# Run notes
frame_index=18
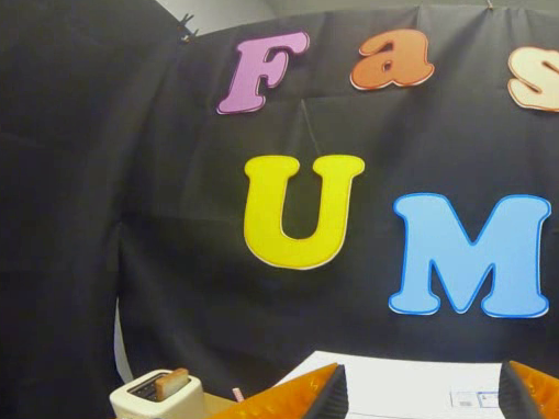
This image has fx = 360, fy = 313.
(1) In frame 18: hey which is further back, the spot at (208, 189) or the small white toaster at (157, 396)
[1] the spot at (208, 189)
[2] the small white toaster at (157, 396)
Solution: 1
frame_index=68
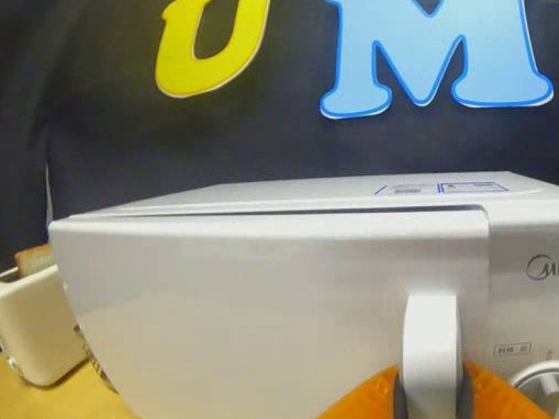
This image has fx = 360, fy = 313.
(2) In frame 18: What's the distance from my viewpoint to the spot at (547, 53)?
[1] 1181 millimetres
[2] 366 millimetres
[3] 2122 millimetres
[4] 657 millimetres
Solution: 4
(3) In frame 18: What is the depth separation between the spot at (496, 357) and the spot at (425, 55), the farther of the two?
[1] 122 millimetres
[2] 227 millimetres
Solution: 2
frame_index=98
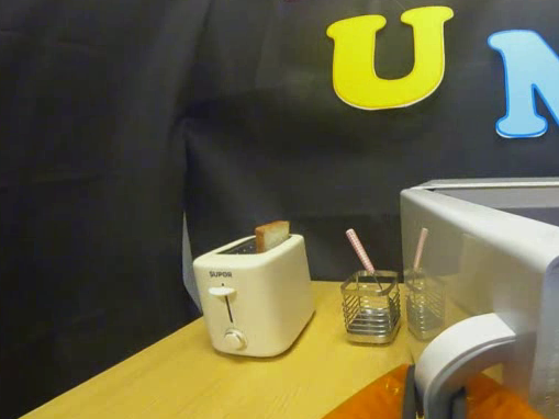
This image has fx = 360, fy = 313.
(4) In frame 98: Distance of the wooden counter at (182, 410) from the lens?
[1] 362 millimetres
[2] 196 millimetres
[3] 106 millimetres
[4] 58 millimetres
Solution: 1
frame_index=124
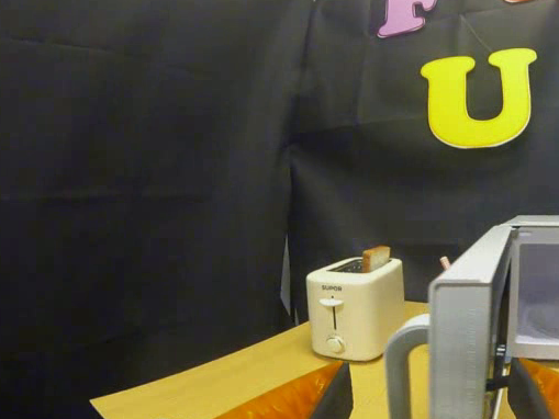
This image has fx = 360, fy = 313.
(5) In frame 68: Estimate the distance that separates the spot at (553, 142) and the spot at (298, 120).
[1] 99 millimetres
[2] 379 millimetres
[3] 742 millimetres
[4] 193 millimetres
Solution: 2
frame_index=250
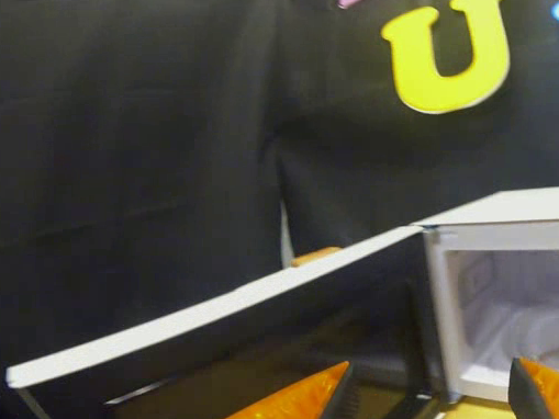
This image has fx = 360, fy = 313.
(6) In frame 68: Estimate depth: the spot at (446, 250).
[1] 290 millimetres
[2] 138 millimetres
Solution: 2
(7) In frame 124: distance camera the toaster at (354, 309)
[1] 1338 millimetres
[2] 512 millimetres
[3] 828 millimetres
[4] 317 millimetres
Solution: 2
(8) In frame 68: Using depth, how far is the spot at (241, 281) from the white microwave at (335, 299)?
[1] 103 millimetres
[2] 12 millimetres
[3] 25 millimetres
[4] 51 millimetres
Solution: 4
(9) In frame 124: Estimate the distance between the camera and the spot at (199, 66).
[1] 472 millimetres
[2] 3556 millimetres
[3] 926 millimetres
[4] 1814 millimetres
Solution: 3
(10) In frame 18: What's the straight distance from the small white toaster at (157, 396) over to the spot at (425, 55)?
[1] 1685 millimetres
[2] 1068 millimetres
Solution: 2
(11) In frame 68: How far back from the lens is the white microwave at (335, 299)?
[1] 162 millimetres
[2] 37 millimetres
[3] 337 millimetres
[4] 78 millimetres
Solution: 1
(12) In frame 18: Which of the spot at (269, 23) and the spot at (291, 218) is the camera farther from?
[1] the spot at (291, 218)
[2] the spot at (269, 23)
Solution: 2
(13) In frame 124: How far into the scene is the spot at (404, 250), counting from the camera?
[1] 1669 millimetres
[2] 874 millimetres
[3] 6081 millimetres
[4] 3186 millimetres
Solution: 2
